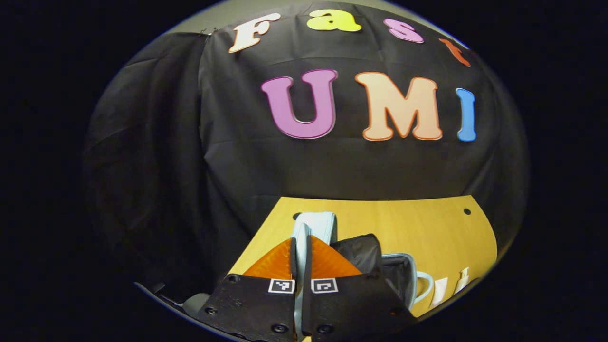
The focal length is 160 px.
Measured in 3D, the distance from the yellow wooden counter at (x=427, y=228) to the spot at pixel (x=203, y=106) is 118.9 centimeters.
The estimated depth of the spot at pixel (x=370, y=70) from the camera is 37.7 centimeters.
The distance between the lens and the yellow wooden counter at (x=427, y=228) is 36.3 centimeters.
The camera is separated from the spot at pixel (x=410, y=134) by 46.2 centimeters.
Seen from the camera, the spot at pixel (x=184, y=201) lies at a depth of 57.7 centimeters.
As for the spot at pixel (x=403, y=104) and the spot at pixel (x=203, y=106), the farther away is the spot at pixel (x=203, y=106).
